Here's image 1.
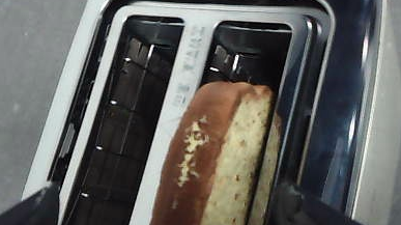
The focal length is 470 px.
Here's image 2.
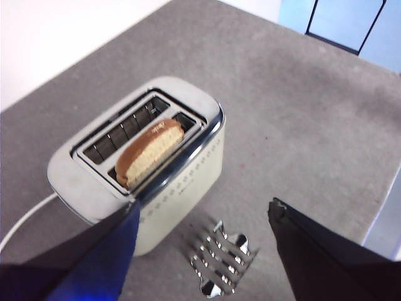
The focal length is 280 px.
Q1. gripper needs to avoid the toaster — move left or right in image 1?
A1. left

